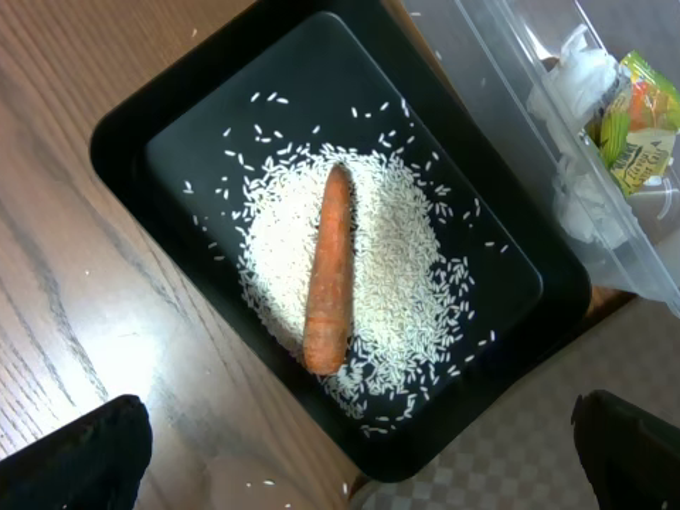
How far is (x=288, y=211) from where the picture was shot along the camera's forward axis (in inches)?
11.80

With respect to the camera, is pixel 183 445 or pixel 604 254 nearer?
pixel 604 254

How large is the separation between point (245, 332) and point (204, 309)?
3.1cm

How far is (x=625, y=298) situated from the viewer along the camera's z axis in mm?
335

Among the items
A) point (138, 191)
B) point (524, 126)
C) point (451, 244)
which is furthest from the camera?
point (451, 244)

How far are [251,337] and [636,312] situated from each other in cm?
28.1

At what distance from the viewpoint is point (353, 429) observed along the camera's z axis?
30.7 centimetres

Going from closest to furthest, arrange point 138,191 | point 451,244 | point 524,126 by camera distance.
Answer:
point 524,126
point 138,191
point 451,244

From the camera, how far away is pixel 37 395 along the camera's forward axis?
0.288 metres

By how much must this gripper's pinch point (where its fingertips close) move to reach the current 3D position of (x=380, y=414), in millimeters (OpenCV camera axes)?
(25, 74, 216)

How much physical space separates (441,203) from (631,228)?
0.118 meters

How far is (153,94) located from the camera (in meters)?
0.254

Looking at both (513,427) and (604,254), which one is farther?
(513,427)

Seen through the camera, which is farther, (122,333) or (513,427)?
(513,427)

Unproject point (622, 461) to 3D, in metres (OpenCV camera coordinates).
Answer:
(0.046, 0.034, 0.072)

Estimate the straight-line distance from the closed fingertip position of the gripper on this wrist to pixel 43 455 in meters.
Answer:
0.054

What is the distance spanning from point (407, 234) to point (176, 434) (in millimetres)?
198

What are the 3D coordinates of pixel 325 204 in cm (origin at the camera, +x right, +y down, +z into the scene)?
(-0.9, -3.1, 28.8)

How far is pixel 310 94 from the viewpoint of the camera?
0.301 meters

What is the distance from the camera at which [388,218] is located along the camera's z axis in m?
0.307

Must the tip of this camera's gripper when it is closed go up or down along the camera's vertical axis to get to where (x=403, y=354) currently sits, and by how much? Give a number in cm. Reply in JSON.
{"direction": "down", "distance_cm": 3.4}

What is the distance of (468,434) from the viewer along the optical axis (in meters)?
0.318

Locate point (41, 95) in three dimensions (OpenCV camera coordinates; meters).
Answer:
(-0.181, -0.097, 0.285)

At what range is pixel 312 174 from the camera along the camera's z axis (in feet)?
0.988

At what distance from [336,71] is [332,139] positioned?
0.045 m

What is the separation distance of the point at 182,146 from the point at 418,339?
198 mm

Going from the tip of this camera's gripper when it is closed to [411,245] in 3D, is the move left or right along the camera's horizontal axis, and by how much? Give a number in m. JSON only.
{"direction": "right", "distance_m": 0.045}
